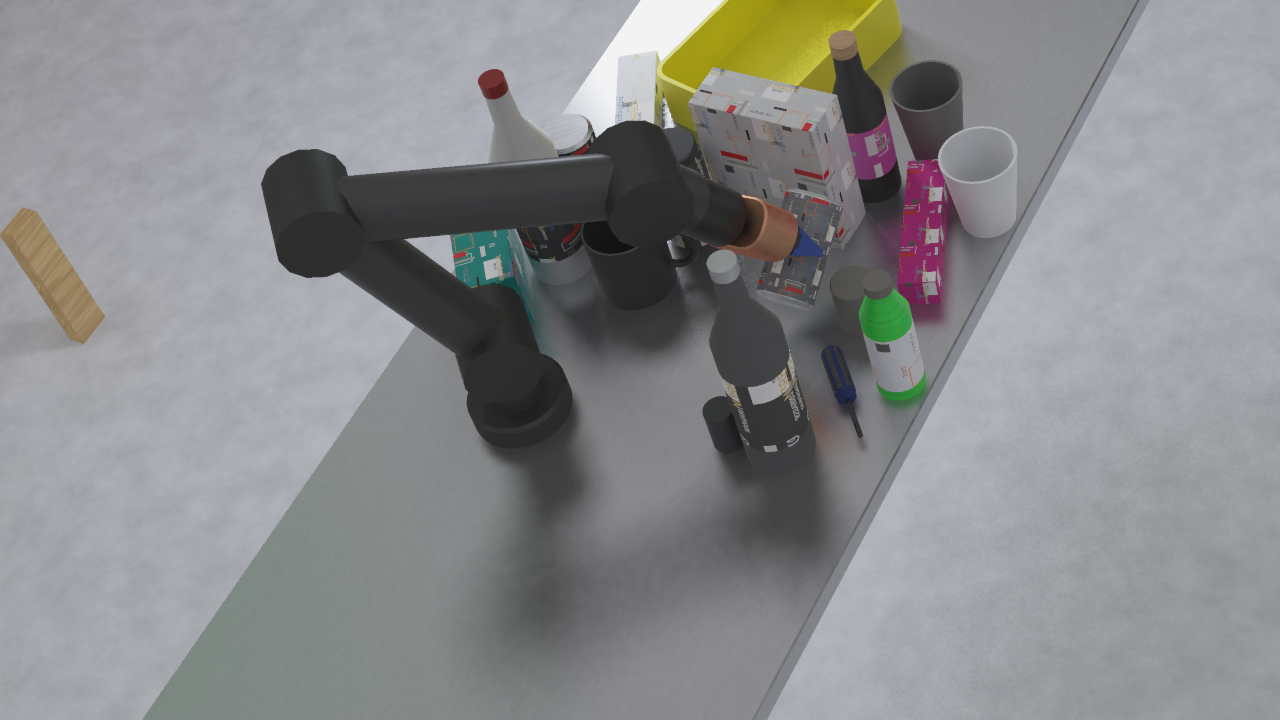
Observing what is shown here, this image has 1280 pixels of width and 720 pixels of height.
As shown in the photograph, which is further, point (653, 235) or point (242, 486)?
point (242, 486)

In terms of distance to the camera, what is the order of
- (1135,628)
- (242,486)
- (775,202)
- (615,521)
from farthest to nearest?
(242,486)
(1135,628)
(775,202)
(615,521)

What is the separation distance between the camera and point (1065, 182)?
374.3 centimetres

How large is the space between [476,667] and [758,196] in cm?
64.0

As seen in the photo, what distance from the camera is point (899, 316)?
2329 millimetres

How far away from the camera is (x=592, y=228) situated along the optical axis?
258.7cm

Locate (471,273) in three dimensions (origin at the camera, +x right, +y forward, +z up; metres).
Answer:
(-0.193, 2.579, 0.099)

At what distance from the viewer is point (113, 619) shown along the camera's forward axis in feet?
11.952

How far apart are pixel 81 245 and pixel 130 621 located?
0.911 metres

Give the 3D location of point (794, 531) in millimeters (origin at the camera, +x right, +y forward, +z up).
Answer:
(161, 2343, -178)

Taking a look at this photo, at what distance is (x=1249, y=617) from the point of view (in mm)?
3146

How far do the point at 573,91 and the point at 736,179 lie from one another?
5.408 ft

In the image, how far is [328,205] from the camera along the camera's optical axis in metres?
2.200

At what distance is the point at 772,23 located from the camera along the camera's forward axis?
284.4cm

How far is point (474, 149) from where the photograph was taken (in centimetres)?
414.5

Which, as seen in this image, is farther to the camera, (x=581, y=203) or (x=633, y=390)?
(x=633, y=390)

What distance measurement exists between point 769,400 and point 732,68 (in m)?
0.649
